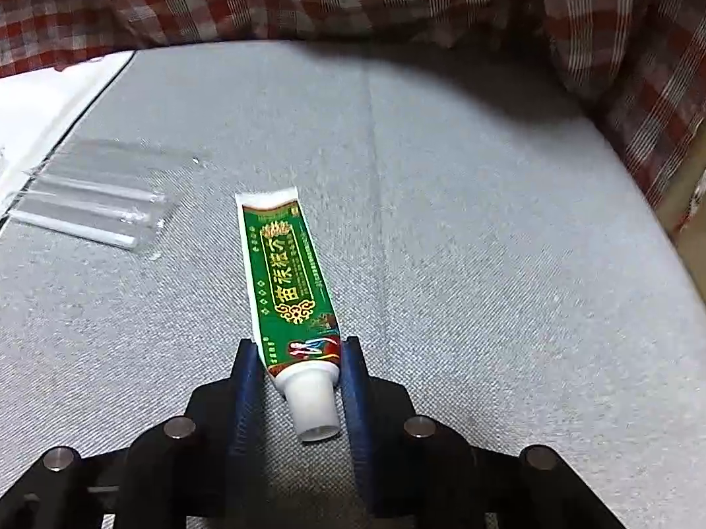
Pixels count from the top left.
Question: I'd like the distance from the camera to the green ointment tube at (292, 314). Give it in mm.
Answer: 138 mm.

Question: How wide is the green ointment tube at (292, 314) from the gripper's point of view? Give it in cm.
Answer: 2.8 cm.

